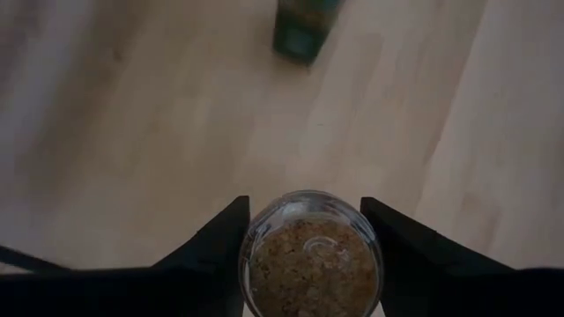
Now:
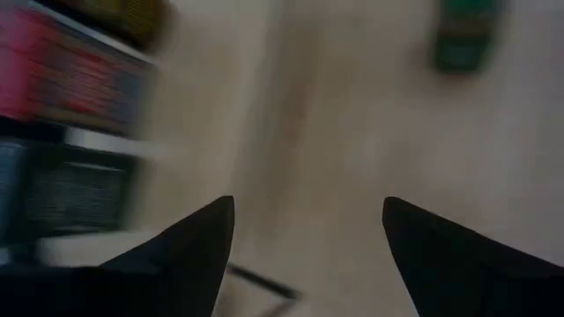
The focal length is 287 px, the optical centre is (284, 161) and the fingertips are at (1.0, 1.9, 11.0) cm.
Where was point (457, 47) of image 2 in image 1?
[296, 32]
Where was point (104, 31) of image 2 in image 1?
out of view
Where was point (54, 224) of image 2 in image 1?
out of view
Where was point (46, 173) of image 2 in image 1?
out of view
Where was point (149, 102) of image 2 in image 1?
out of view
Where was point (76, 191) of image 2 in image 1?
out of view
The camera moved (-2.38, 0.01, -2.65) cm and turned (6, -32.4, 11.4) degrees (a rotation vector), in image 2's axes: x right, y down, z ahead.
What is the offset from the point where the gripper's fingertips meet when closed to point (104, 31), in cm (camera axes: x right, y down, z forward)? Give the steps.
Match in image 1: out of view, so can't triangulate
Estimated depth ≈ 19.2 cm
Right of the camera ≈ -12.2 cm
Down from the camera ≈ -8.9 cm
From the fingertips = (right, down, depth) - fingertips = (-12.2, -8.9, 19.2) - (1.0, 1.9, 11.0) = (-13.2, -10.8, 8.2) cm
Between the fingers? no
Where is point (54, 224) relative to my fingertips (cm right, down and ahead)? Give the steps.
Match in image 1: out of view, so can't triangulate
Estimated depth ≈ 16.8 cm
Right of the camera ≈ -13.7 cm
Down from the camera ≈ 3.8 cm
From the fingertips = (right, down, depth) - fingertips = (-13.7, 3.8, 16.8) - (1.0, 1.9, 11.0) = (-14.7, 1.9, 5.8) cm
Between the fingers? no
